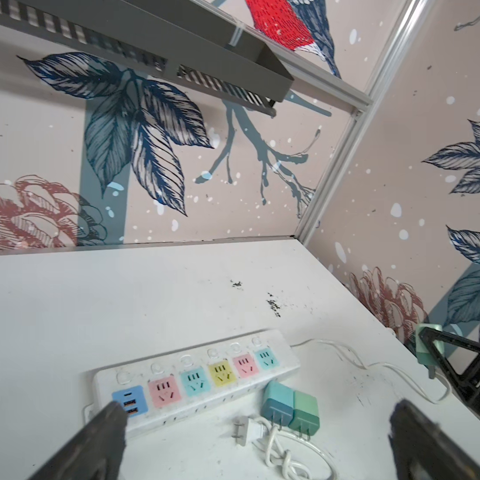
Which side edge of the image, right or left, would the white power strip reach if pushed sideways along the longest route out?
right
Of the two sideways gaps around the white power strip, is the gap to the left border the smaller one?
yes
